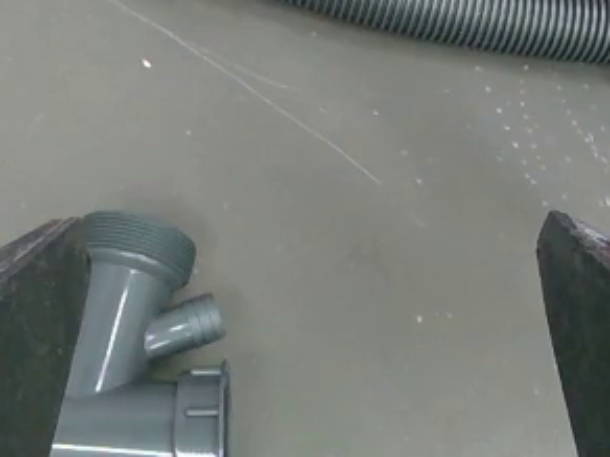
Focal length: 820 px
Of the surface at (521, 115) and the branch fitting seen at (138, 382), the more remote from the camera is the surface at (521, 115).
The range from the camera to the surface at (356, 238) is 44.4 cm.
Measured point to point, the branch fitting seen at (138, 382) and the surface at (521, 115) are 27.0 cm apart.
